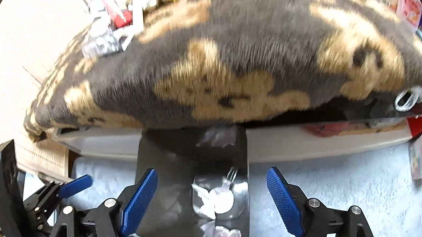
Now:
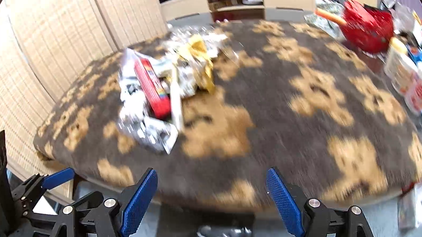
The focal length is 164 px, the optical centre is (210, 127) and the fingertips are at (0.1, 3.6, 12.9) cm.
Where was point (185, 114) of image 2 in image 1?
[147, 20]
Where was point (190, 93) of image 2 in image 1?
[152, 4]
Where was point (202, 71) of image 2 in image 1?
out of view
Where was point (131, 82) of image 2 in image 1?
[99, 14]
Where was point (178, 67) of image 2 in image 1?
out of view
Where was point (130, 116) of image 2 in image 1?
[93, 34]
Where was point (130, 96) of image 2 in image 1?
[95, 20]
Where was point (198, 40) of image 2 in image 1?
out of view
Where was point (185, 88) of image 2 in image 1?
[147, 1]
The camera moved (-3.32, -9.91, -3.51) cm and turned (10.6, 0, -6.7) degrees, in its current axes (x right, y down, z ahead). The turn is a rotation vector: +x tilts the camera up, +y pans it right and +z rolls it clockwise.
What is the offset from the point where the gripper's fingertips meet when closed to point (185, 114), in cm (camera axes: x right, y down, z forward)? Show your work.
Same point in image 1: (147, 20)
Lens distortion: too large to triangulate
Depth by eye ~ 23.2 cm
Right of the camera = (x - centre x) * depth / focal length = (185 - 210) * 23.2 / 164 = -3.5 cm
Down from the camera = (y - centre y) * depth / focal length = (114 - 127) * 23.2 / 164 = -1.8 cm
From the fingertips = (right, down, depth) - fingertips = (-3.5, -1.8, 23.2) - (0.1, 3.6, 12.9) = (-3.6, -5.4, 10.3) cm
Would the fingertips close on that exact spot? no
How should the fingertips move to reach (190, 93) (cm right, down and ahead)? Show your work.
Same point in image 1: (152, 4)
Lens distortion: too large to triangulate
Depth by eye ~ 24.0 cm
Right of the camera = (x - centre x) * depth / focal length = (190 - 210) * 24.0 / 164 = -2.9 cm
Down from the camera = (y - centre y) * depth / focal length = (93 - 127) * 24.0 / 164 = -5.0 cm
From the fingertips = (right, down, depth) - fingertips = (-2.9, -5.0, 24.0) - (0.1, 3.6, 12.9) = (-3.0, -8.6, 11.1) cm
Would the fingertips close on that exact spot? no
